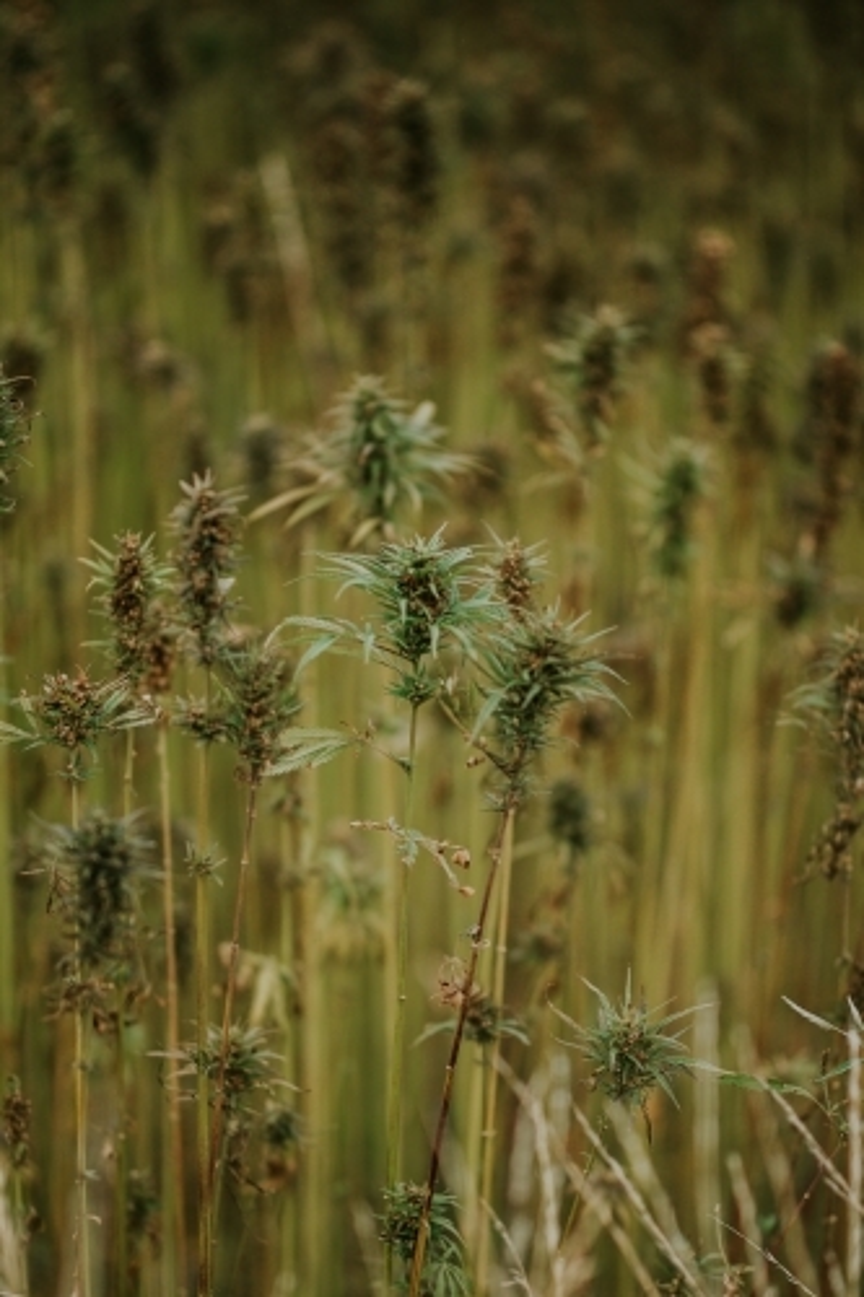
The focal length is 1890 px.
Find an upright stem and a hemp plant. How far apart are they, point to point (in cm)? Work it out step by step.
Upright stem: pixel (227, 1007), depth ≈ 122.5 cm
Hemp plant: pixel (411, 654), depth ≈ 118.5 cm
Difference in the image plane ≈ 25.8 cm
Depth difference = 122.5 − 118.5 = 4.0 cm
Distance = √(difference in the image plane² + depth difference²) = √(25.8² + 4.0²) = 26.1 cm
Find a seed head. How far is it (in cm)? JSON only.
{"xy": [206, 561], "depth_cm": 124.4}
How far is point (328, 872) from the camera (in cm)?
167.1
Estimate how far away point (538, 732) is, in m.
1.208
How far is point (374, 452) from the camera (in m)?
1.467
